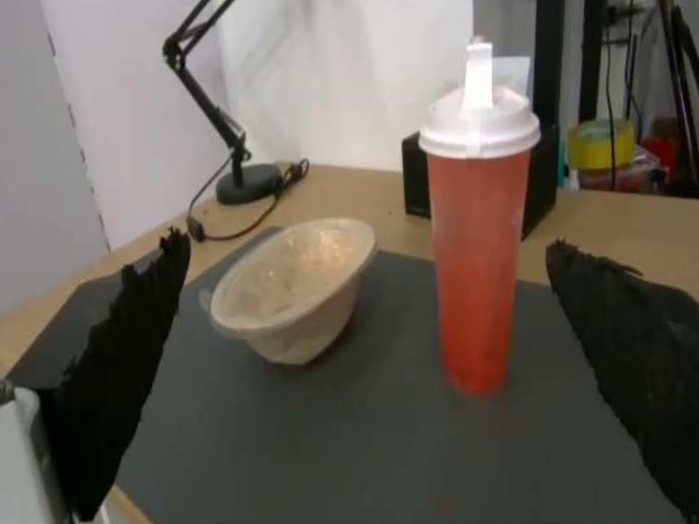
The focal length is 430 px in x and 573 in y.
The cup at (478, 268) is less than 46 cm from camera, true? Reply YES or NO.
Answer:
YES
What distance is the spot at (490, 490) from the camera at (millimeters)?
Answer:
317 mm
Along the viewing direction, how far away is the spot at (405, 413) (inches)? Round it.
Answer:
15 in
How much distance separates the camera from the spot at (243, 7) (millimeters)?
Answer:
1049 mm
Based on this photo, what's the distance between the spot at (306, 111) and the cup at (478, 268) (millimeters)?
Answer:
771 mm
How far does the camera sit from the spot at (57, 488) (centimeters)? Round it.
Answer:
7 cm
